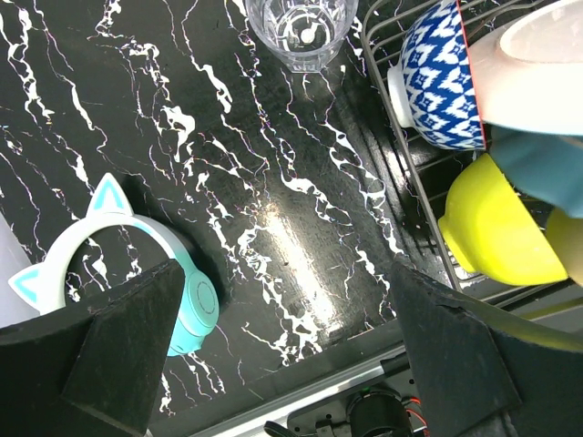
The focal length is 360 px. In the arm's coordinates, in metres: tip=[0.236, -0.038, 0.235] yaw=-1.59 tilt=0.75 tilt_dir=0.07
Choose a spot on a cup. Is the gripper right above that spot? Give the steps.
Cup: at (304, 32)
Where the gripper would land: (308, 213)
Error right in the picture: about -0.007 m
Error up in the picture: about 0.179 m
Picture right, in the arm's axes = (cos(yaw), sin(yaw)) = (cos(-1.59), sin(-1.59)) = (-0.019, -1.000)
Picture up, in the arm's axes = (-sin(yaw), cos(yaw)) = (1.000, -0.019)
Move = error right * picture right + error up * picture up = -0.007 * (-0.019, -1.000) + 0.179 * (1.000, -0.019) = (0.179, 0.004) m
Target = tip + move = (0.236, -0.038) + (0.179, 0.004) = (0.415, -0.034) m
Length of the move = sqrt(0.179^2 + 0.004^2) = 0.179 m
Lined up (within 0.02 m)? 0.179 >= 0.02, so no
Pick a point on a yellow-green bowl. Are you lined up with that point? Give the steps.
Yellow-green bowl: at (490, 232)
Where the gripper would land: (308, 213)
Error right in the picture: about 0.132 m
Error up in the picture: about 0.002 m
Picture right, in the arm's axes = (cos(yaw), sin(yaw)) = (cos(-1.59), sin(-1.59)) = (-0.019, -1.000)
Picture up, in the arm's axes = (-sin(yaw), cos(yaw)) = (1.000, -0.019)
Move = error right * picture right + error up * picture up = 0.132 * (-0.019, -1.000) + 0.002 * (1.000, -0.019) = (-0.001, -0.132) m
Target = tip + move = (0.236, -0.038) + (-0.001, -0.132) = (0.235, -0.170) m
Length of the move = sqrt((-0.001)^2 + (-0.132)^2) = 0.132 m
Lined up (within 0.02 m)? 0.132 >= 0.02, so no
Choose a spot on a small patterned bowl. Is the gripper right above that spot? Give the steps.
Small patterned bowl: at (432, 93)
Where the gripper would land: (308, 213)
Error right in the picture: about 0.085 m
Error up in the picture: about 0.095 m
Picture right, in the arm's axes = (cos(yaw), sin(yaw)) = (cos(-1.59), sin(-1.59)) = (-0.019, -1.000)
Picture up, in the arm's axes = (-sin(yaw), cos(yaw)) = (1.000, -0.019)
Move = error right * picture right + error up * picture up = 0.085 * (-0.019, -1.000) + 0.095 * (1.000, -0.019) = (0.093, -0.087) m
Target = tip + move = (0.236, -0.038) + (0.093, -0.087) = (0.329, -0.125) m
Length of the move = sqrt(0.093^2 + (-0.087)^2) = 0.127 m
Lined up (within 0.02 m)? 0.127 >= 0.02, so no
